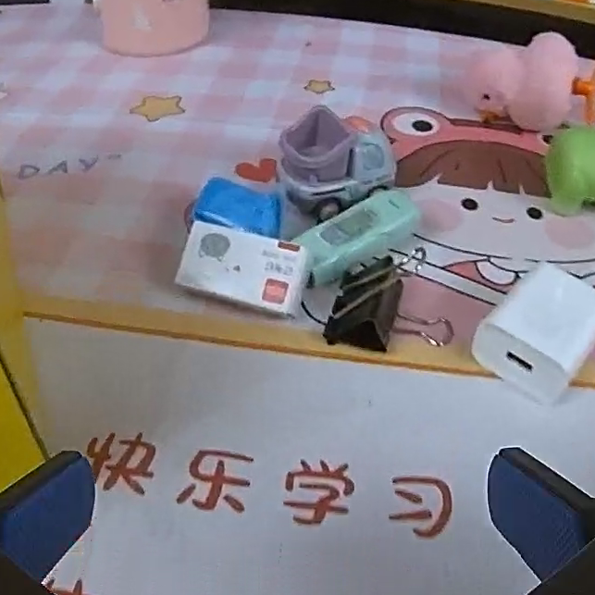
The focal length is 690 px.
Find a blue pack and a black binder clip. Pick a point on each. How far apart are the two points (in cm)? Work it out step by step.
Blue pack: pixel (238, 206), depth ≈ 32.6 cm
Black binder clip: pixel (365, 303), depth ≈ 29.6 cm
Gap in the image plane ≈ 7.3 cm
Depth gap = 32.6 - 29.6 = 3.0 cm
Straight-line distance = √(gap in the image plane² + depth gap²) = √(7.3² + 3.0²) = 7.9 cm
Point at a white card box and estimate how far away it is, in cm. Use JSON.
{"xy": [241, 269], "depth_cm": 30.0}
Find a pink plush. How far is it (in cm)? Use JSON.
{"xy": [532, 84], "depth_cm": 40.2}
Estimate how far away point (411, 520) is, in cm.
23.6
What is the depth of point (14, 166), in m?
0.39
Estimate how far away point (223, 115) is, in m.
0.43
